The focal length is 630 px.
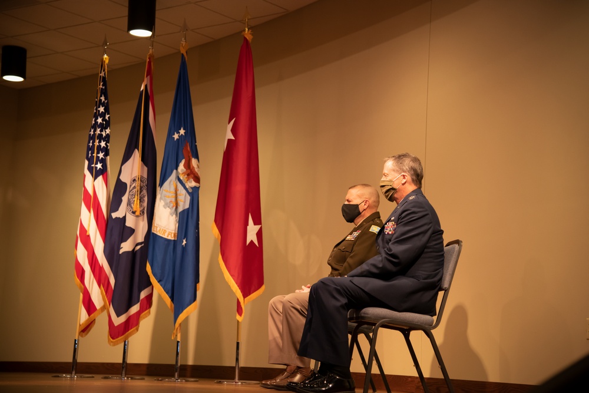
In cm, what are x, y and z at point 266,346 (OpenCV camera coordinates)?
(-23, 121, 507)

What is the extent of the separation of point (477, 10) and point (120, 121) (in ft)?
13.3

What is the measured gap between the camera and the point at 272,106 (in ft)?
18.0

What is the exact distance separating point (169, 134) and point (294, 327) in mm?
2153

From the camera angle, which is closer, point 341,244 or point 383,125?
point 341,244

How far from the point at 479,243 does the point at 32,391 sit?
8.44 feet

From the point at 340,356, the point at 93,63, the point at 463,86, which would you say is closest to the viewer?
the point at 340,356

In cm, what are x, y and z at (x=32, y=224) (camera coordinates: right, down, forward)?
(-298, 32, 716)

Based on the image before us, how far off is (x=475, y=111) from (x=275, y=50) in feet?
7.10

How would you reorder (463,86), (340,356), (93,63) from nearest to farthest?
(340,356)
(463,86)
(93,63)

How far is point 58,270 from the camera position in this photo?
22.4 ft

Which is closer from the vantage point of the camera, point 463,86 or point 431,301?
point 431,301

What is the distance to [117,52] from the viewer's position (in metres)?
6.43

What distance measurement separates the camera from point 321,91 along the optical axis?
5070 mm

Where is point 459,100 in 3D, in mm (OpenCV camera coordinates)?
(1068, -623, 4078)

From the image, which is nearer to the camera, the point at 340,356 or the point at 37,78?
the point at 340,356

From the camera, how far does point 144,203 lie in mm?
5000

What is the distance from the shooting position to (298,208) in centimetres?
511

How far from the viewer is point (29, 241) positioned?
281 inches

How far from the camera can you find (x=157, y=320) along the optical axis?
19.5 feet

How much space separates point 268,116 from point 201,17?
42.5 inches

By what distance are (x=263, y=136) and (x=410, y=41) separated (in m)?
1.63

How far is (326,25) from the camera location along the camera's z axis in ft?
16.8
